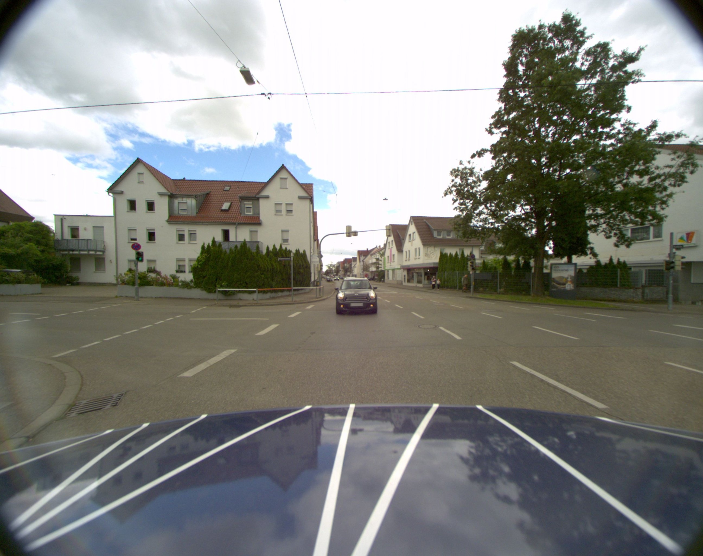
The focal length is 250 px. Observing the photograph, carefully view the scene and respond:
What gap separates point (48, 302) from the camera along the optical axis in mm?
12701

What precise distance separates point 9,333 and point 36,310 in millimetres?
5112

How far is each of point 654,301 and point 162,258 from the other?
41664mm

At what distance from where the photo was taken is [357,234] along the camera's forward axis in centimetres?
2214

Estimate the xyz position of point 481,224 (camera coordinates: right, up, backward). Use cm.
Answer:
(1091, 476, -2095)

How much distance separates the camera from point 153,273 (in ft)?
78.8

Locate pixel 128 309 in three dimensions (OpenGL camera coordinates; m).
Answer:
(-10.68, -1.37, -11.73)

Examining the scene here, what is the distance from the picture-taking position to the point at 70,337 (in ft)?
22.7

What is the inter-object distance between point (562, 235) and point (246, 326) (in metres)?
18.7

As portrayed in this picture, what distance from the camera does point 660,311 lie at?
44.5 feet

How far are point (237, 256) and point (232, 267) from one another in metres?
0.75

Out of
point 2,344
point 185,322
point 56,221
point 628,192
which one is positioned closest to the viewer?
point 2,344

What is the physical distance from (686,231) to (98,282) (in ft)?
160

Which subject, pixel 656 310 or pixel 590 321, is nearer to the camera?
pixel 590 321

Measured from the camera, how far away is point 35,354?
5.53 metres

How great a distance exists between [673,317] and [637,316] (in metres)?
2.15

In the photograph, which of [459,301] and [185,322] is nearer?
[185,322]

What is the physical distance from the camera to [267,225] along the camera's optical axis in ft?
82.3

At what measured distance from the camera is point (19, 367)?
473 centimetres

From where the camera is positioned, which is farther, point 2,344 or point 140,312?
point 140,312

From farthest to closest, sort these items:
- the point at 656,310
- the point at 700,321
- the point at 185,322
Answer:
the point at 656,310, the point at 700,321, the point at 185,322

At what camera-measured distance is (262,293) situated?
1567 centimetres

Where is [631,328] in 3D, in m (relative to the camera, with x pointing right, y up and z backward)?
(9.48, -1.62, -8.41)
